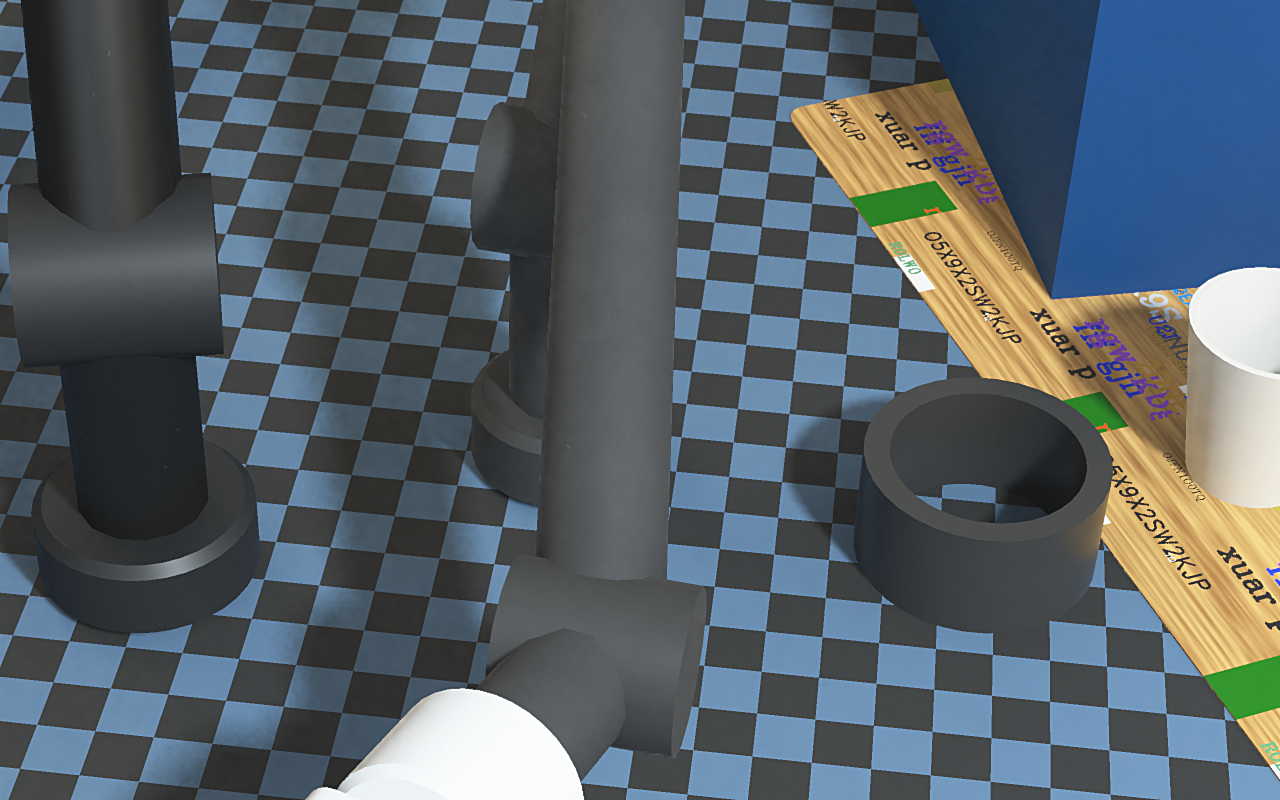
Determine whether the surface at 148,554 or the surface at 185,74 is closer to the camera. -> the surface at 148,554
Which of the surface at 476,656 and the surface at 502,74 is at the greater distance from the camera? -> the surface at 502,74
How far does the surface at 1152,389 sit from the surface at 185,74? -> around 19.3 inches
